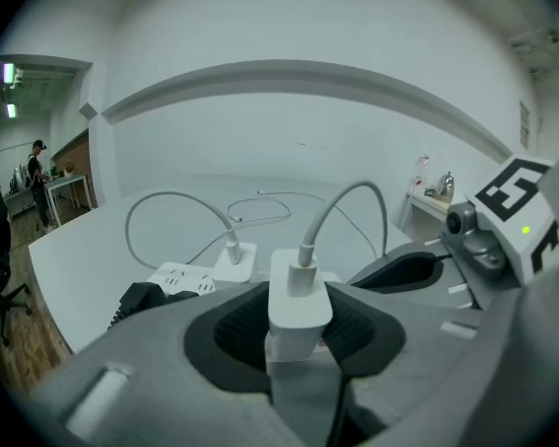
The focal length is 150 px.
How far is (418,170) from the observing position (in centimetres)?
77.5

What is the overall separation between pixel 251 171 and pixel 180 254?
3.085 ft

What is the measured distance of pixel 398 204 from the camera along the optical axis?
36.70 inches

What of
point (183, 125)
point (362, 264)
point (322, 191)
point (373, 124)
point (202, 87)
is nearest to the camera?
point (362, 264)

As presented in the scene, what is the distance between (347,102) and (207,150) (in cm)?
108.9

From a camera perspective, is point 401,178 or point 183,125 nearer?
point 401,178

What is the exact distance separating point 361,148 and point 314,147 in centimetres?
32.2

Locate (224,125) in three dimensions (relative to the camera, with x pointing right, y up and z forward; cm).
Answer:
(-42.5, 71.7, 95.1)

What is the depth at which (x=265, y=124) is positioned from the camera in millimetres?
904

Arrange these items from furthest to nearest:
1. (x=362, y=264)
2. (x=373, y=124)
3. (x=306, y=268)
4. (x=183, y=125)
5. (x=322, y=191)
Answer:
1. (x=183, y=125)
2. (x=373, y=124)
3. (x=322, y=191)
4. (x=362, y=264)
5. (x=306, y=268)

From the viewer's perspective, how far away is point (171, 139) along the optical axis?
1.06 meters

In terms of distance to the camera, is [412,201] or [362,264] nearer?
[362,264]

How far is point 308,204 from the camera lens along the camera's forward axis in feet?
1.63

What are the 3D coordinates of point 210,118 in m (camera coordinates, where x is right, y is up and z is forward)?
(-0.547, 0.789, 0.943)

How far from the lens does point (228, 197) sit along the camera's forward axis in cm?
52.1

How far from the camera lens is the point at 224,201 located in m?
0.48

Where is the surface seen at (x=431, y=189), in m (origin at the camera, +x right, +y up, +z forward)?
(1.178, 0.244, 0.805)

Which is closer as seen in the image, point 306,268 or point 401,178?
point 306,268

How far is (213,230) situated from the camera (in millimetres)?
312

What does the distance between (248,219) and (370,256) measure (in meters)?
0.29

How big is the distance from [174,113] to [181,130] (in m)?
0.18

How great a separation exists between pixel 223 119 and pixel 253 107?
254mm

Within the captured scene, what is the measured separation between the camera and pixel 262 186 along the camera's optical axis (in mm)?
706
